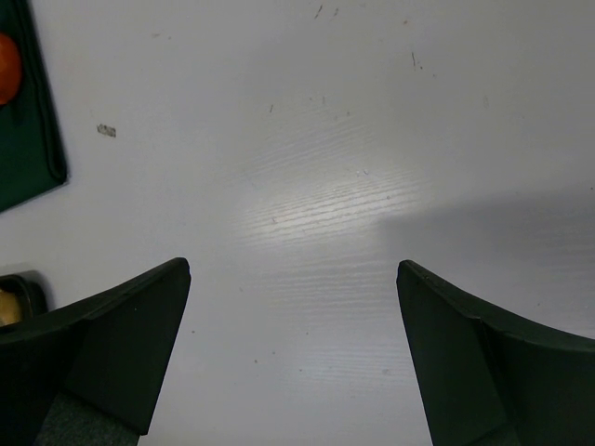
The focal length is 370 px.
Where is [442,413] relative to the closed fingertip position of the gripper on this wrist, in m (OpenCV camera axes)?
(0.044, 0.035, -0.048)

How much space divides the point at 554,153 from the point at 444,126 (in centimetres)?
6.7

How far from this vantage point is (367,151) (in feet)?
0.884

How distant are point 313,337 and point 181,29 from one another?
0.301 metres

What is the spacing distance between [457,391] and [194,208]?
297 mm

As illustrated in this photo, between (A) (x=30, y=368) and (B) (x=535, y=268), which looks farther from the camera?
(B) (x=535, y=268)

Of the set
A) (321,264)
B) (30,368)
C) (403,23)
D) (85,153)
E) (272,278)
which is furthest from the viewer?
(85,153)

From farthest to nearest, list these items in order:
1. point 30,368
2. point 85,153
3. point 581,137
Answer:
point 85,153 > point 581,137 > point 30,368

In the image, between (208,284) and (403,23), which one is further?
(208,284)

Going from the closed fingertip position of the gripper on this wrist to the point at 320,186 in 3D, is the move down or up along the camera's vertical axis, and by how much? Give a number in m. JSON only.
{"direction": "up", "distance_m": 0.046}

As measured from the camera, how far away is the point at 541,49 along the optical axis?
0.217m

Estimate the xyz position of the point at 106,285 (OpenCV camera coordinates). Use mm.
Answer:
(-227, 74, 412)

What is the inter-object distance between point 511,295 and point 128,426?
0.230m

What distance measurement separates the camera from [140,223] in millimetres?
379

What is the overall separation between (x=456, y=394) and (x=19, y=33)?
1.848 ft

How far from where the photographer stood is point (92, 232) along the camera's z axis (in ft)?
1.357

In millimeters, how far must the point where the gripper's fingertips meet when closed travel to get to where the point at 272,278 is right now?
170

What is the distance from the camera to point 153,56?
350mm

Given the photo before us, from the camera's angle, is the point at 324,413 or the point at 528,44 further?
the point at 324,413

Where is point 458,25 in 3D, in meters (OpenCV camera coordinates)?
(0.100, -0.127, 0.235)

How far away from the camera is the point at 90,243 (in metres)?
0.417

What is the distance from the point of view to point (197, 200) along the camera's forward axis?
0.343 meters

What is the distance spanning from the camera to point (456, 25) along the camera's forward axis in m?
0.236

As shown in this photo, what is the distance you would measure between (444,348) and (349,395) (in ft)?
0.731

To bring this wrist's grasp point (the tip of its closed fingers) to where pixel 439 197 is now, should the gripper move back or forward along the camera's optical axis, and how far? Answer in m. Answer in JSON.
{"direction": "forward", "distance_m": 0.102}

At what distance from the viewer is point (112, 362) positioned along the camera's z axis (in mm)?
91

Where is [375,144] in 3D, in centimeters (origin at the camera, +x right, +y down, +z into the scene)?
(5.1, -5.5, 26.7)
